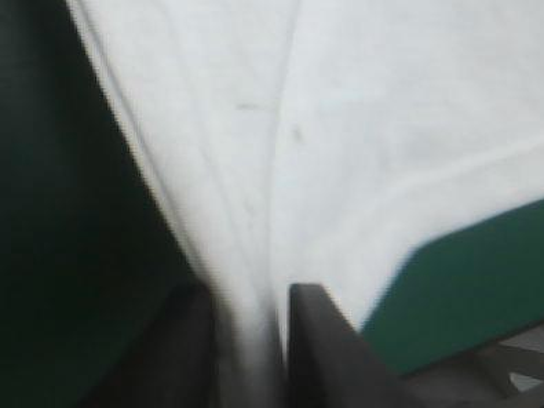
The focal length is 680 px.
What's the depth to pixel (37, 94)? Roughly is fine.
It's 16cm away.
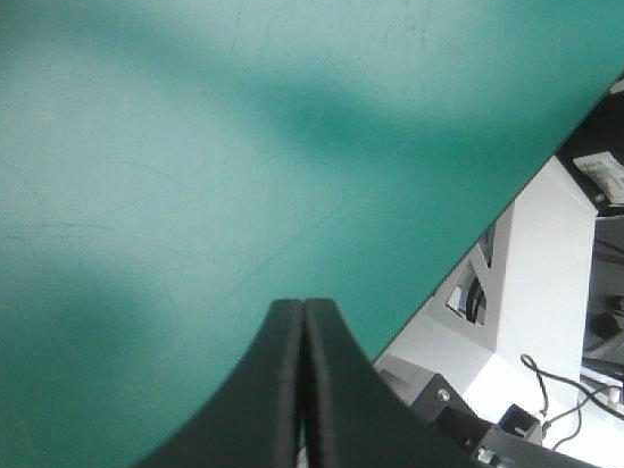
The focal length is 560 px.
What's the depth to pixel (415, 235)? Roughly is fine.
It's 39cm away.
